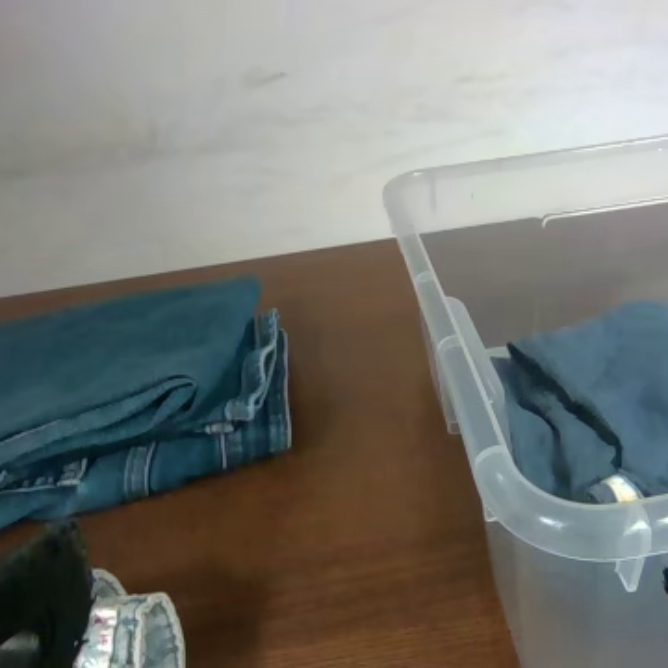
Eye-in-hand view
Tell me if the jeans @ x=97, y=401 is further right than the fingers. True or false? False
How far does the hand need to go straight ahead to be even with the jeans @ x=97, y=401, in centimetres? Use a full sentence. The approach-axis offset between the TCP and the jeans @ x=97, y=401 is 21 centimetres.
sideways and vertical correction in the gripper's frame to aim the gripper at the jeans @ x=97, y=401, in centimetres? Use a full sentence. The in-plane displacement from the gripper axis to the jeans @ x=97, y=401 amounts to 16 centimetres to the left and 10 centimetres down.
